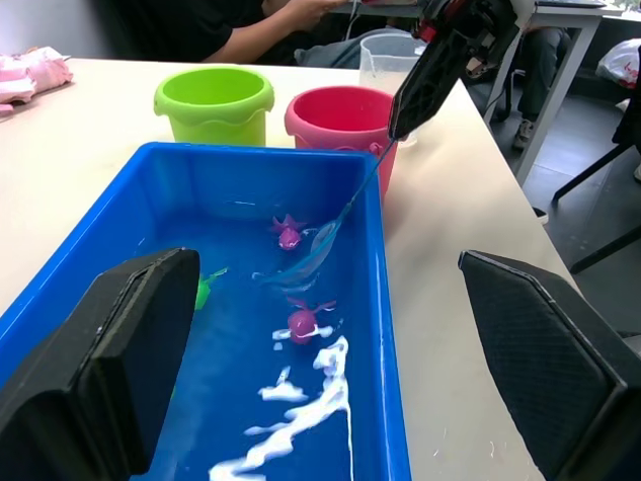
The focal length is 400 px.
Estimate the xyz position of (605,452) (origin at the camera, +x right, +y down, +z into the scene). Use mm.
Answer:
(42, 31, 58)

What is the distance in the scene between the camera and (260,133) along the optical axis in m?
0.395

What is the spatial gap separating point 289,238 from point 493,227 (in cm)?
20.4

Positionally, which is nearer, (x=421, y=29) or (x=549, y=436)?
(x=549, y=436)

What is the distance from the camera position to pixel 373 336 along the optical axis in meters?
0.189

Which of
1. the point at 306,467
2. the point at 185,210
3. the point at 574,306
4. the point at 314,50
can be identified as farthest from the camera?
the point at 314,50

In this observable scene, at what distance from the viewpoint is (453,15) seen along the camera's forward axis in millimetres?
229

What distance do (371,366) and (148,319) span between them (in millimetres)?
135

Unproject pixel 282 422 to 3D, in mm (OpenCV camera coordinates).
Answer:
(-21, 98, 213)

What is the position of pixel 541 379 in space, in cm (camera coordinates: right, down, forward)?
(3.9, 2.4, 6.9)

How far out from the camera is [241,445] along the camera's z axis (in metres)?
0.205

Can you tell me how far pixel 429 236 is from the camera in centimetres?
36.7

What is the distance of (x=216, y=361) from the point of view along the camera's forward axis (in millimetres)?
242

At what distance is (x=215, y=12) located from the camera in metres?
0.886

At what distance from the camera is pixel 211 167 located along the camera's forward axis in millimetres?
323

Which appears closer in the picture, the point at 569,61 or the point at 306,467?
the point at 306,467

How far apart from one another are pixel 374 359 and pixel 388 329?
1.7 centimetres

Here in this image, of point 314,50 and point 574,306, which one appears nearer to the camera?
point 574,306

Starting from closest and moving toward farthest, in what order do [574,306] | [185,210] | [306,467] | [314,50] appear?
1. [574,306]
2. [306,467]
3. [185,210]
4. [314,50]

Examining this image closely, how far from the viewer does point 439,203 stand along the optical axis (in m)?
0.411

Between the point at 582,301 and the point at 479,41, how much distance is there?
0.222 meters

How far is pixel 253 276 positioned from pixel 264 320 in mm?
43

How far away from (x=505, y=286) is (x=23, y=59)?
2.554 ft
